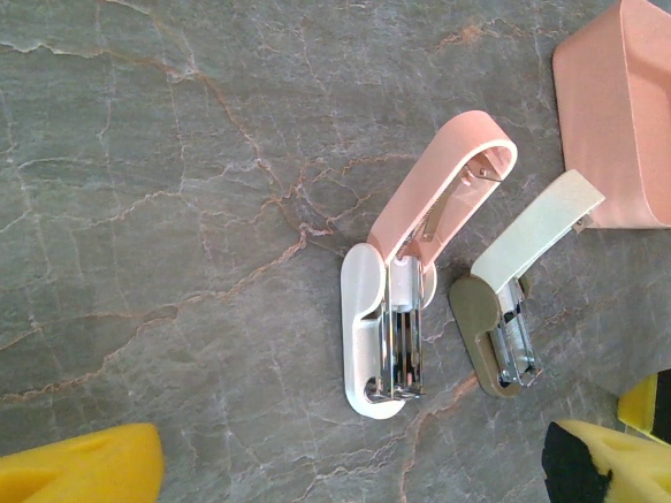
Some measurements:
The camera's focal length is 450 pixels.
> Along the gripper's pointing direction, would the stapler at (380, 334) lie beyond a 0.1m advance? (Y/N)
N
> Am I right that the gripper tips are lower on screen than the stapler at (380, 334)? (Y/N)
Y
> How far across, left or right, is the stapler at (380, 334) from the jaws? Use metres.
right 0.011m
